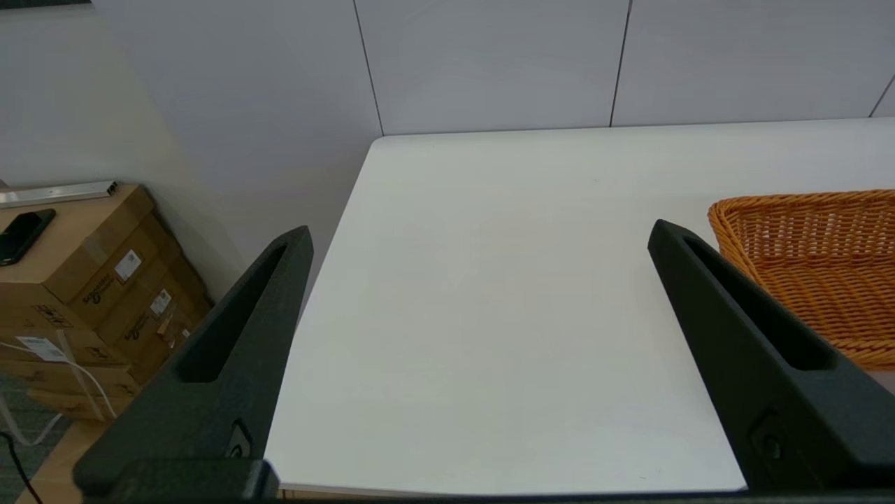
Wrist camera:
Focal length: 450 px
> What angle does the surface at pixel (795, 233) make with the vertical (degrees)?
about 13°
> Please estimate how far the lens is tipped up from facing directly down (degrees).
about 46°
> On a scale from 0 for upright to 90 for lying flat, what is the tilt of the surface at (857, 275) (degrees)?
about 90°
